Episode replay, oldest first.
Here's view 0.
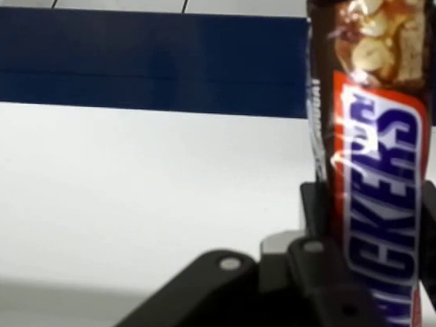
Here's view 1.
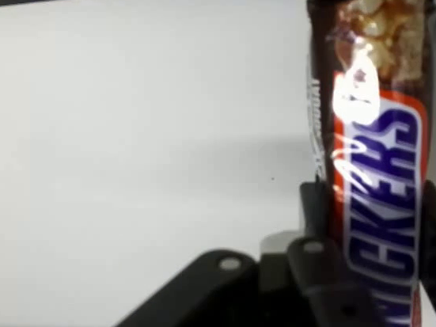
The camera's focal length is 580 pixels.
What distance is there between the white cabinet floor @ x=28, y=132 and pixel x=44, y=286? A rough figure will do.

14 centimetres

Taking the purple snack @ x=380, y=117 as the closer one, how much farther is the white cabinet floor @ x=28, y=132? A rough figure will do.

10 centimetres

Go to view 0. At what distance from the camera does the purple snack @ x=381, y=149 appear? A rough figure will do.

14 centimetres

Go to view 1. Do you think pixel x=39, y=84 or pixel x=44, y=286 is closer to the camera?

pixel x=39, y=84

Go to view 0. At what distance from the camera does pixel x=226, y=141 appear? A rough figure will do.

30 centimetres

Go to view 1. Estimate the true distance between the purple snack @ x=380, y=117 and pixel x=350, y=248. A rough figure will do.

4 centimetres

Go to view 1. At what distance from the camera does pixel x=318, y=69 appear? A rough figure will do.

14 centimetres

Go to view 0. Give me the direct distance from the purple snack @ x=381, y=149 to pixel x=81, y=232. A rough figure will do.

32 centimetres

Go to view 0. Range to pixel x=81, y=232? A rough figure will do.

42 centimetres

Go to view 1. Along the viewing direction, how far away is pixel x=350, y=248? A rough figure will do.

15 centimetres

